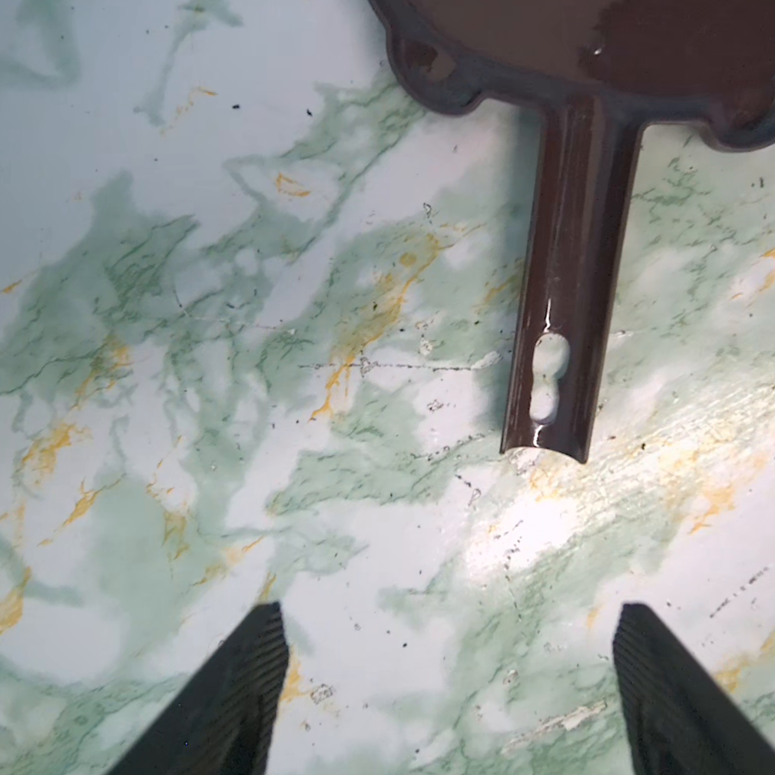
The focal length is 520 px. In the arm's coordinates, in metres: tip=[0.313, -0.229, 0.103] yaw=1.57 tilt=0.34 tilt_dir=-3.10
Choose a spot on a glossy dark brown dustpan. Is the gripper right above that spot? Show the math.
Glossy dark brown dustpan: at (622, 18)
Spot straight below the gripper: (442, 454)
Error right in the image ≈ 0.055 m
Error up in the image ≈ 0.131 m
Image right, in the arm's axes = (cos(yaw), sin(yaw)) = (cos(1.57), sin(1.57)) = (0.001, 1.000)
Image up, in the arm's axes = (-sin(yaw), cos(yaw)) = (-1.000, 0.001)
Move = error right × image right + error up × image up = 0.055 × (0.001, 1.000) + 0.131 × (-1.000, 0.001) = (-0.131, 0.055) m
Goal = tip + move = (0.313, -0.229) + (-0.131, 0.055) = (0.182, -0.174) m
Distance to move = √((-0.131)² + 0.055²) = 0.142 m
Lined up (within 0.02 m)? 0.142 ≥ 0.02, so no
